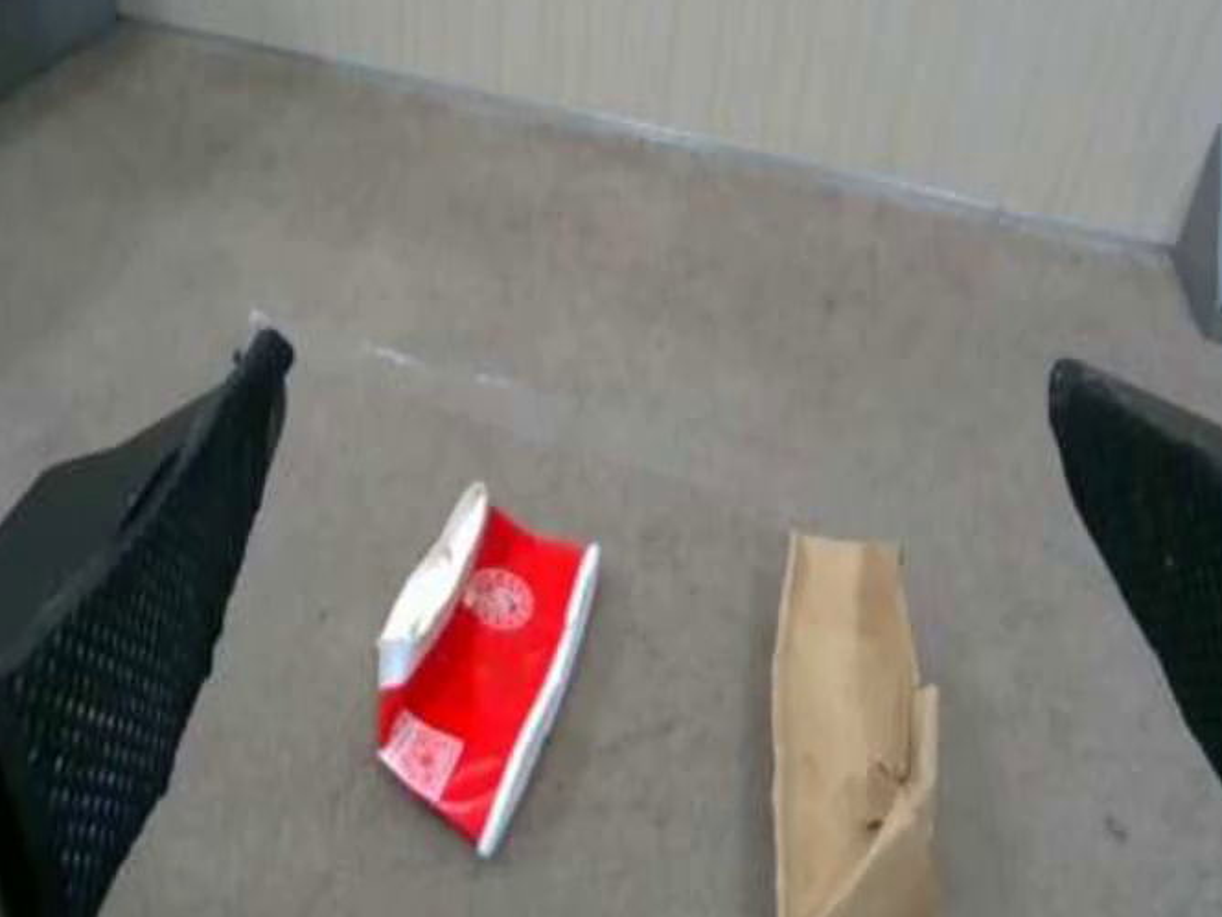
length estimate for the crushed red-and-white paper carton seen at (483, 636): 147 millimetres
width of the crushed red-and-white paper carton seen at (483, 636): 98 millimetres
